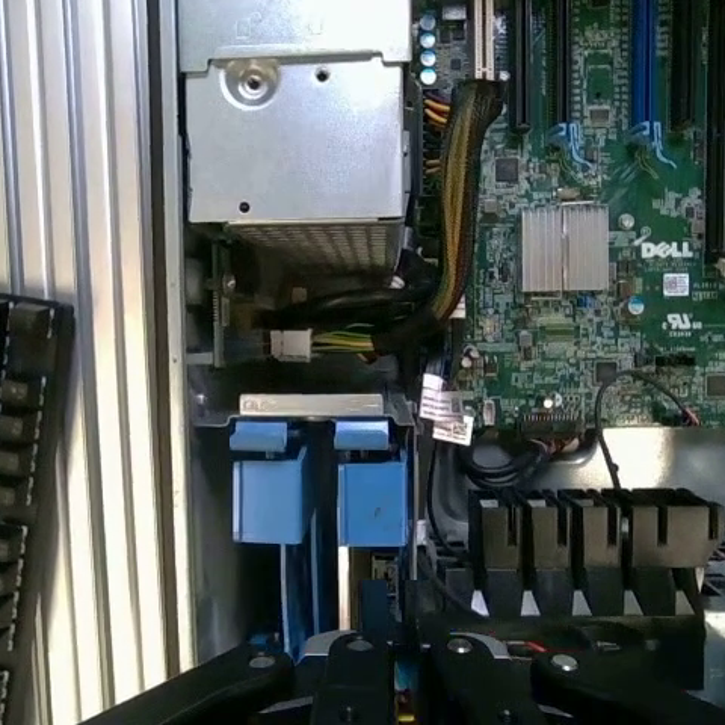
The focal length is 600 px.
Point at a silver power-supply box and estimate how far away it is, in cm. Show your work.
Position in the image: (295, 82)
Edges: (188, 136), (407, 136)
Size in the image = 407 − 188 = 219 px
Real size ≈ 6.2 cm
Distance = focal length × real size / size in the image = 600 × 6.2 / 219 = 17.0 cm
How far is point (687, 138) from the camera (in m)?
0.300
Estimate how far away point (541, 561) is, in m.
0.241
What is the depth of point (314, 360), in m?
0.265
